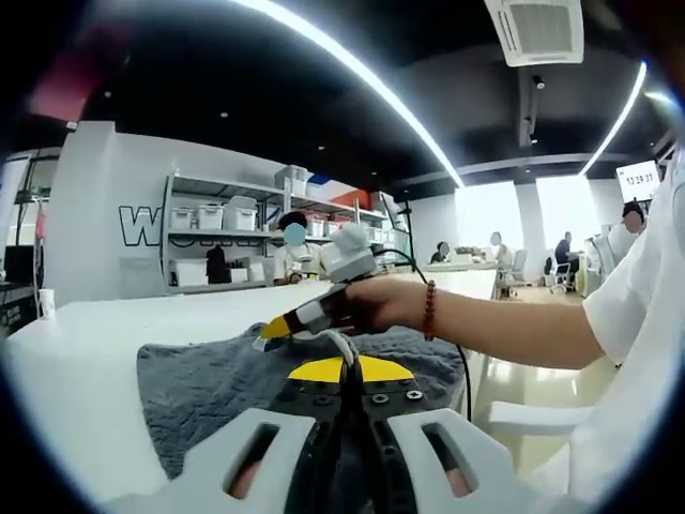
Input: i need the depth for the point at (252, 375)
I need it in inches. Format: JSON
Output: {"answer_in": 9}
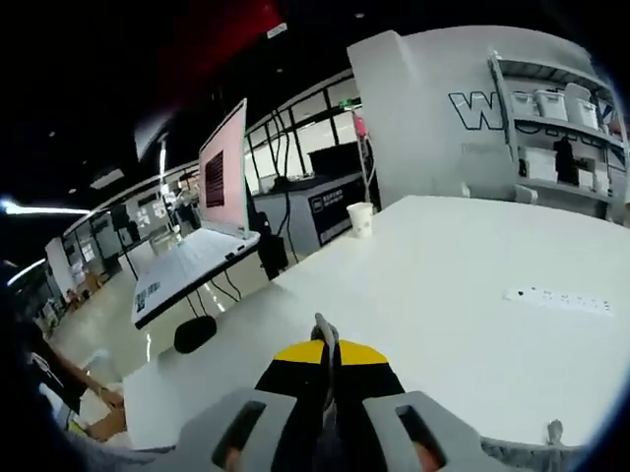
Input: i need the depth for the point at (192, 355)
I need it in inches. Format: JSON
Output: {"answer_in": 11}
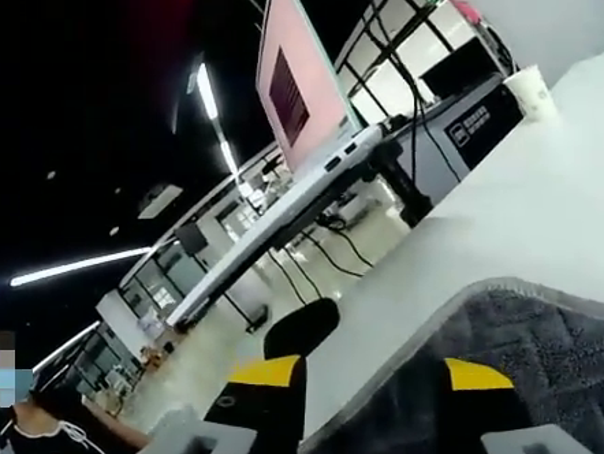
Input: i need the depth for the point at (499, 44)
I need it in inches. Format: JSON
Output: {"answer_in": 57}
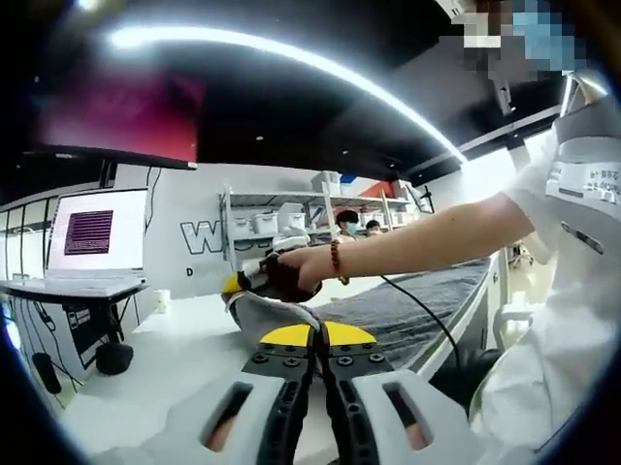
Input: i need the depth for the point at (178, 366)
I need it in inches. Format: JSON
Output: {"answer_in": 8}
